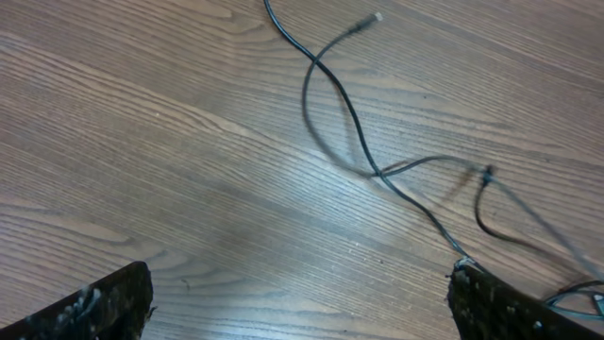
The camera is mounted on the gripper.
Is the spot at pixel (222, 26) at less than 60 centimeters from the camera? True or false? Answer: true
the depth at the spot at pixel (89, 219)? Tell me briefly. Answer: In this image, the depth of the spot at pixel (89, 219) is roughly 33.5 centimeters.
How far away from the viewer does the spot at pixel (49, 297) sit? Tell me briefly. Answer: Along the camera's viewing axis, the spot at pixel (49, 297) is 32.8 centimeters out.
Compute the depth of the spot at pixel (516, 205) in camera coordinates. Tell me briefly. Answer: Along the camera's viewing axis, the spot at pixel (516, 205) is 37.9 centimeters out.
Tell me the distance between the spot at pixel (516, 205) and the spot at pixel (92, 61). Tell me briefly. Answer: The distance from the spot at pixel (516, 205) to the spot at pixel (92, 61) is 53.2 centimeters.
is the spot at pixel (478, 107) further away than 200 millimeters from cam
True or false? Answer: true
